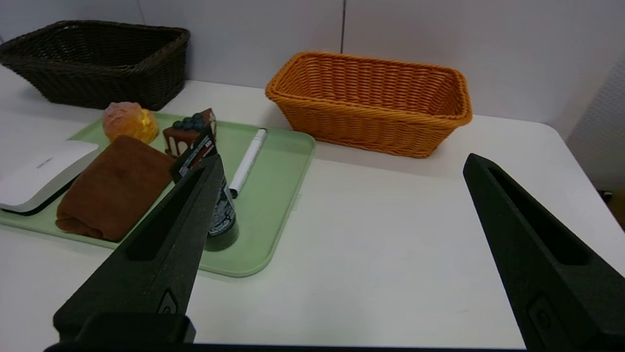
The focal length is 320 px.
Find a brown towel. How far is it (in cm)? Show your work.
Location: (114, 192)
Edges: (79, 234), (150, 147)
Size in the image = sqrt((150 - 79)^2 + (234 - 147)^2) = 112 px
True size: about 12.5 cm
Distance = focal length * true size / size in the image = 320 * 12.5 / 112 = 35.7 cm
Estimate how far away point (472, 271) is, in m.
0.34
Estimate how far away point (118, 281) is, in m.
0.07
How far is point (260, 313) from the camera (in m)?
0.29
